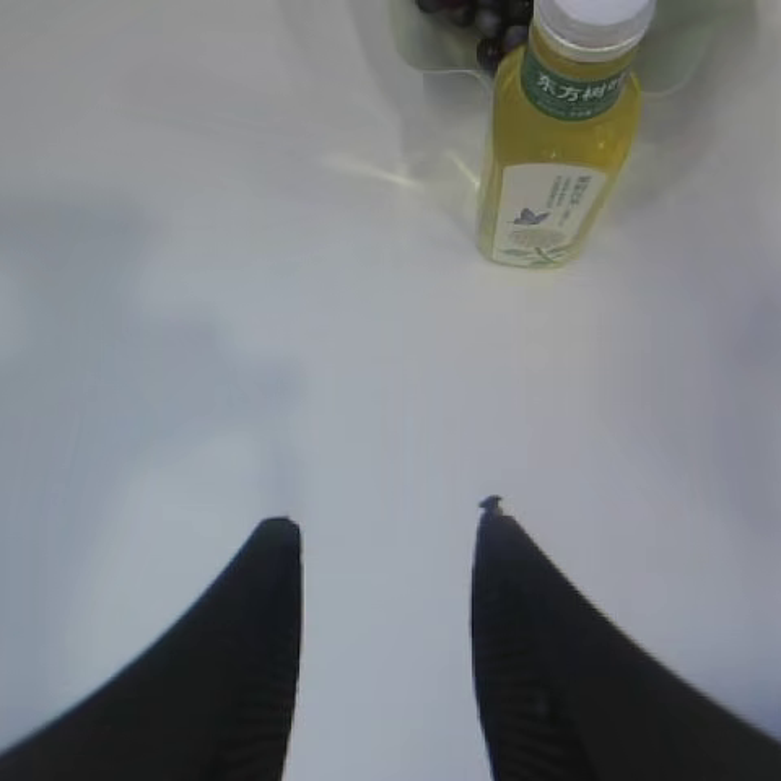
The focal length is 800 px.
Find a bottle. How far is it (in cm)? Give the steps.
Location: (568, 96)
Endpoints: (491, 120), (632, 139)
Span in the image = √((632 - 491)² + (139 - 120)²) = 142 px
Real span ≈ 5.9 cm
Distance = focal length × real span / span in the image = 800 × 5.9 / 142 = 33.2 cm
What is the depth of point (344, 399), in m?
0.45
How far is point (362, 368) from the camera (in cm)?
45.4
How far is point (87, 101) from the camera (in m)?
0.51
